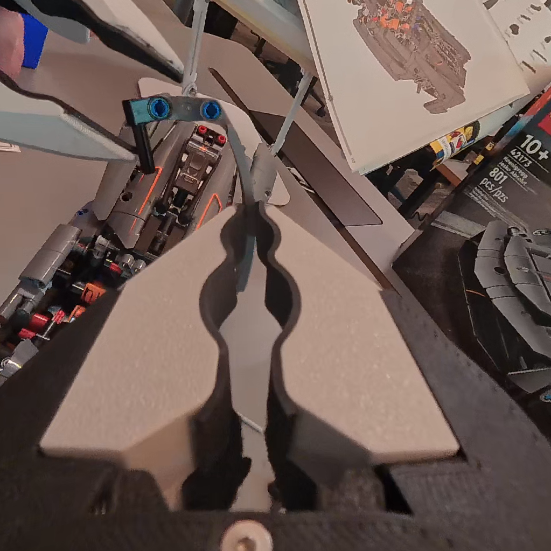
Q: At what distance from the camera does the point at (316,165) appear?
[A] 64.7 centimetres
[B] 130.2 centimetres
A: A
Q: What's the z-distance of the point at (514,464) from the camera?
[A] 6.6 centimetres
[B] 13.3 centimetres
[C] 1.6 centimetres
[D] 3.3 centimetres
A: A
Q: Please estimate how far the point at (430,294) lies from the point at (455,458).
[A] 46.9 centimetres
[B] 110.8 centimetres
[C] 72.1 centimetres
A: A
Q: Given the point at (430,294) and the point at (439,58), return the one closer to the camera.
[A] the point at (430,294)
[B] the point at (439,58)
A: B
